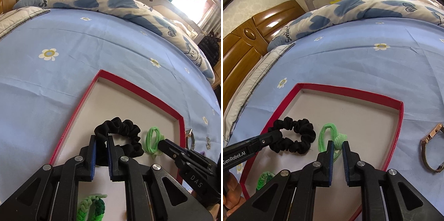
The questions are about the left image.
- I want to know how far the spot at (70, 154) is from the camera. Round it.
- 12 cm
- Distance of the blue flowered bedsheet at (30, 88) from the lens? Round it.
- 13 cm
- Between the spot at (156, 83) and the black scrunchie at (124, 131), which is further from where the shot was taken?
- the spot at (156, 83)
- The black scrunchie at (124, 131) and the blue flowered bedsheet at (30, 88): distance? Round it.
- 17 cm
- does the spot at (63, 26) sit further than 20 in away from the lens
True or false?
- false
